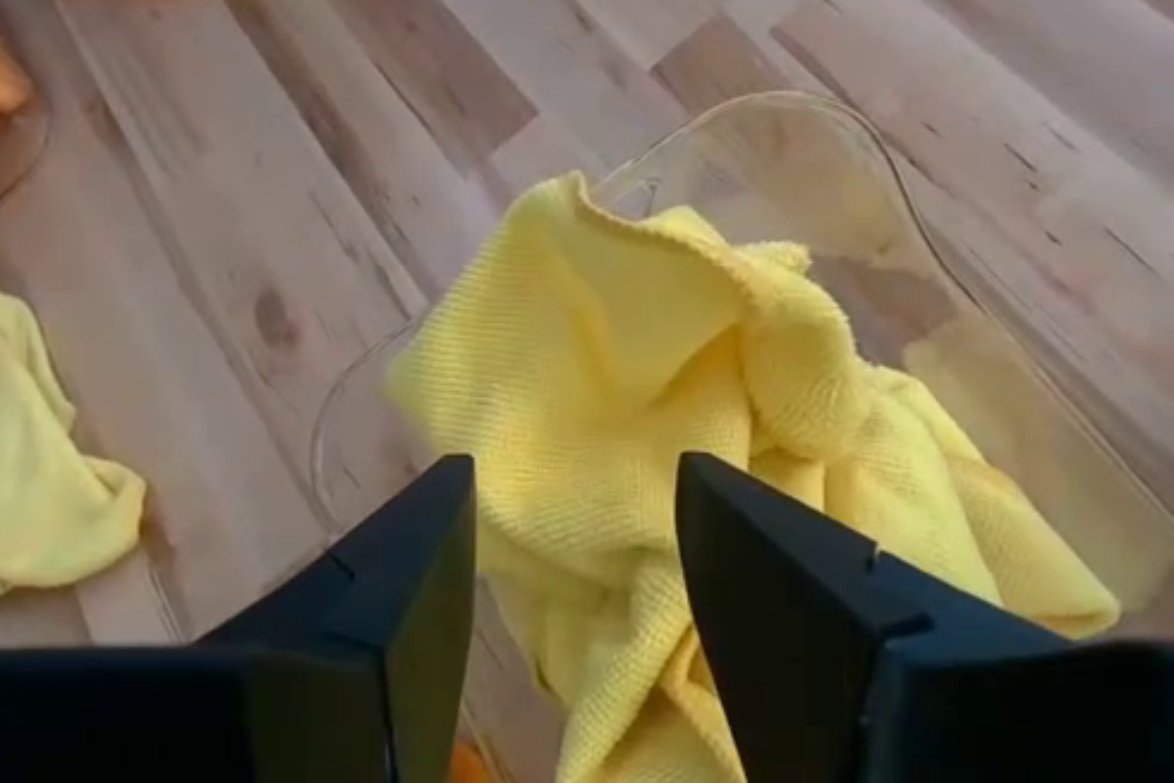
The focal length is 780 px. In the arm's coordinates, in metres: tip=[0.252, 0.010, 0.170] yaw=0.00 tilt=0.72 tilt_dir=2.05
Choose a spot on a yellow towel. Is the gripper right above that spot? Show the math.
Yellow towel: pixel (15, 511)
Spot straight below the gripper: (738, 530)
Gap right in the image: about -0.321 m
Gap up in the image: about 0.012 m
Image right, in the arm's axes = (cos(yaw), sin(yaw)) = (cos(0.00), sin(0.00)) = (1.000, 0.000)
Image up, in the arm's axes = (-sin(yaw), cos(yaw)) = (0.000, 1.000)
Move = gap right * image right + gap up * image up = -0.321 * (1.000, 0.000) + 0.012 * (0.000, 1.000) = (-0.321, 0.012) m
New position = tip + move = (0.252, 0.010) + (-0.321, 0.012) = (-0.069, 0.022) m
Distance to move = sqrt((-0.321)^2 + 0.012^2) = 0.321 m
Lined up (within 0.02 m)? 0.321 >= 0.02, so no
